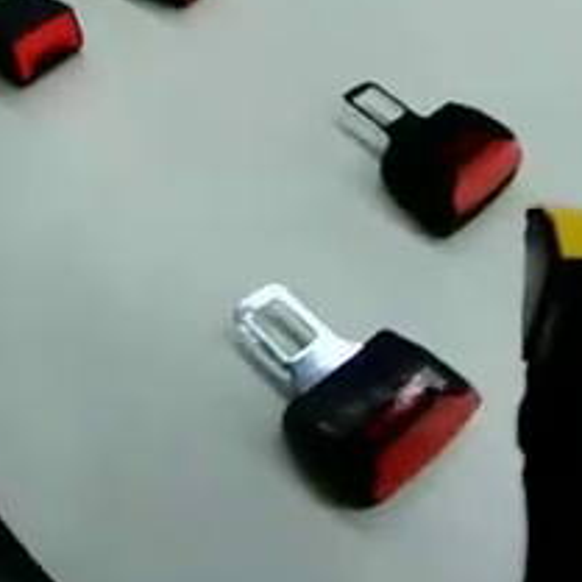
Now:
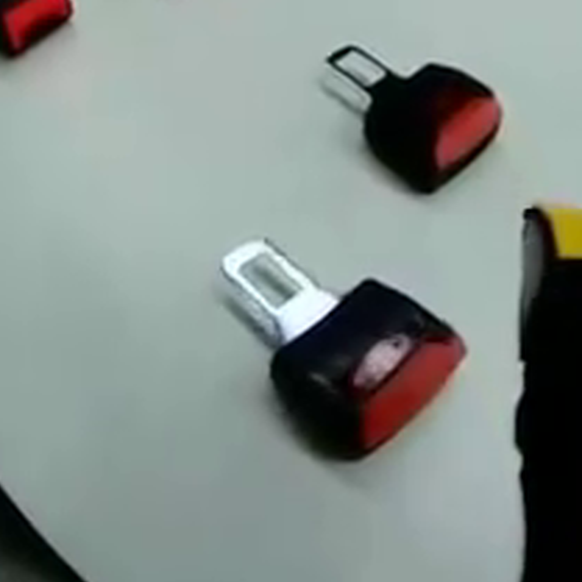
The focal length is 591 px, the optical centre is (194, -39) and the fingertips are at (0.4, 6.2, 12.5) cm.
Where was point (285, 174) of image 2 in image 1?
[298, 214]
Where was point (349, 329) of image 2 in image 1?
[364, 380]
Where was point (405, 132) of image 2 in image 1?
[423, 174]
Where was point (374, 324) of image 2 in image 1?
[390, 375]
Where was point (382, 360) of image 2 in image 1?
[397, 412]
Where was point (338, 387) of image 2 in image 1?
[351, 438]
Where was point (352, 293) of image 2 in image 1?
[368, 344]
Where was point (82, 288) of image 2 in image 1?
[90, 328]
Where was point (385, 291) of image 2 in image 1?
[402, 342]
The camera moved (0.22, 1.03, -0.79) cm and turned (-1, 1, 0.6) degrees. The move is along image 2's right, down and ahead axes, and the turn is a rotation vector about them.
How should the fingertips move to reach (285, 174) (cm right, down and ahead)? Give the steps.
Match in image 1: (298, 214)
Lens distortion: too large to triangulate
Estimated depth ≈ 23.3 cm
Right of the camera ≈ 3.8 cm
Down from the camera ≈ 8.9 cm
Offset = (right, down, depth) - fingertips = (3.8, 8.9, 23.3) - (0.4, 6.2, 12.5) = (3.4, 2.7, 10.8) cm
Between the fingers? no
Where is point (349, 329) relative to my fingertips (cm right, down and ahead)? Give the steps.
Match in image 1: (364, 380)
Lens distortion: too large to triangulate
Estimated depth ≈ 14.6 cm
Right of the camera ≈ 4.6 cm
Down from the camera ≈ 10.9 cm
Offset = (right, down, depth) - fingertips = (4.6, 10.9, 14.6) - (0.4, 6.2, 12.5) = (4.2, 4.7, 2.1) cm
Between the fingers? no
